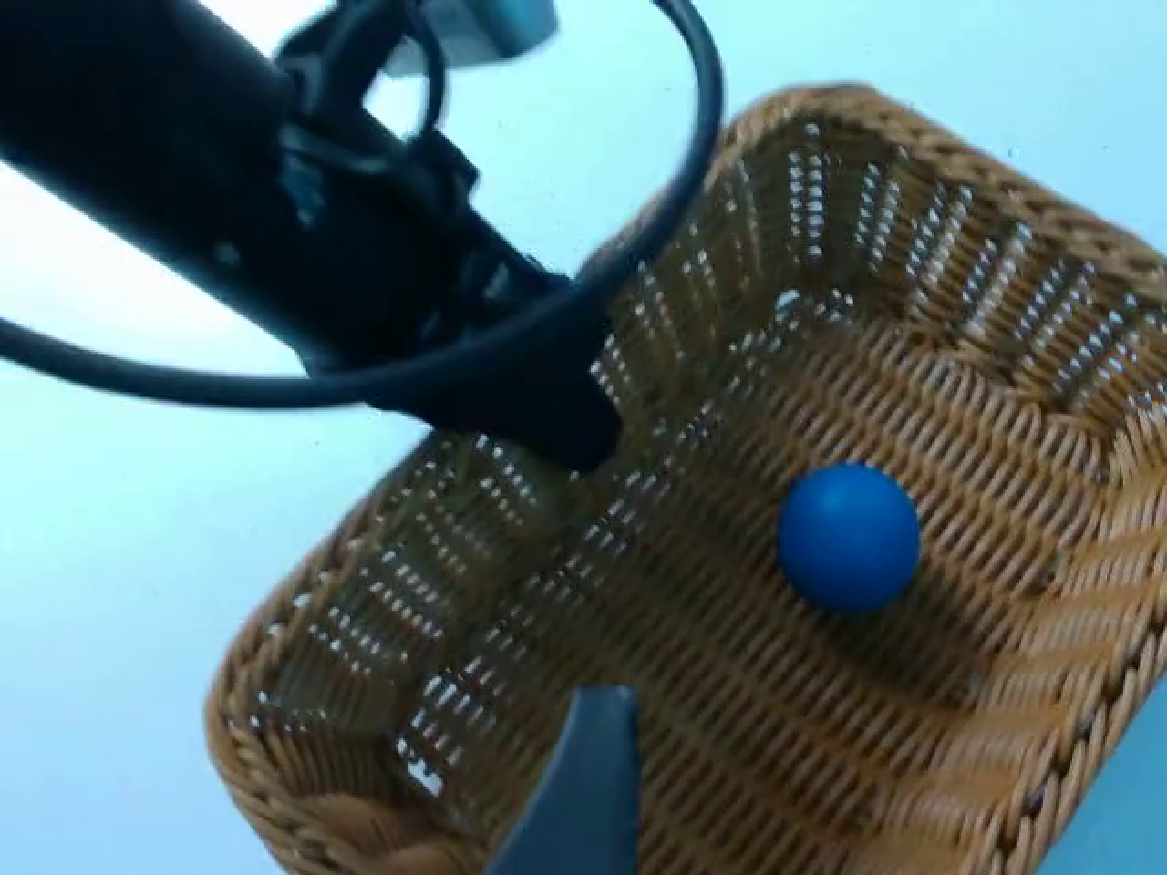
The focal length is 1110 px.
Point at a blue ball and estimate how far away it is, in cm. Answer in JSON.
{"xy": [848, 524], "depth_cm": 33.3}
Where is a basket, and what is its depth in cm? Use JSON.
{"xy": [877, 299], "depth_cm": 40.1}
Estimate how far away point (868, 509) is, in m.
0.333
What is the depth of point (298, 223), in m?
0.227
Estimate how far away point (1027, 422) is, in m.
0.384
